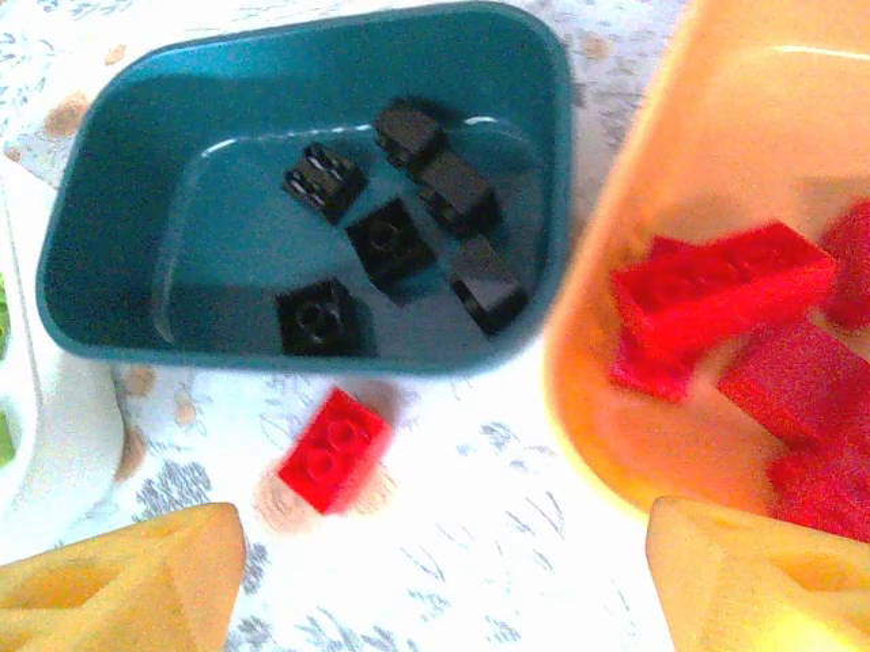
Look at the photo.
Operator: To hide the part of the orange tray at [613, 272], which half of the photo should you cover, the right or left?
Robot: Right.
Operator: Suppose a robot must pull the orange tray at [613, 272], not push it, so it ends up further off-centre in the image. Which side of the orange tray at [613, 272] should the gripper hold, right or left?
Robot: Right.
